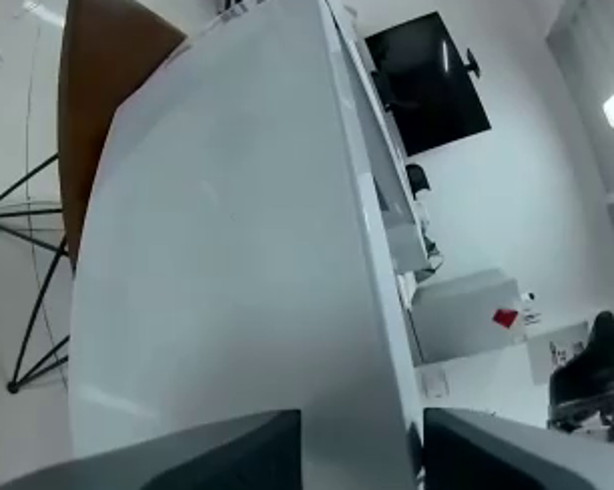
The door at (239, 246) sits 11.8 cm from the camera.
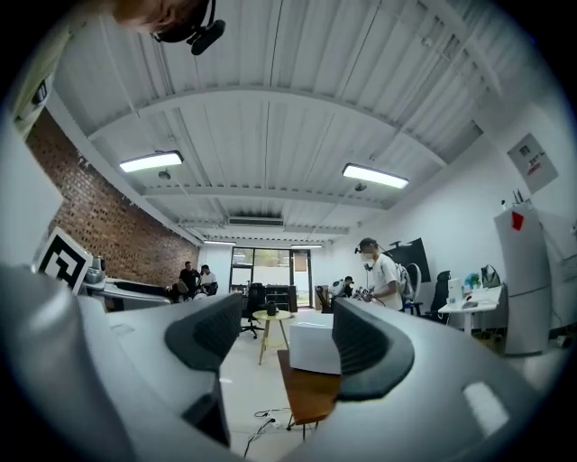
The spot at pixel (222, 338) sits 6.1 cm from the camera.
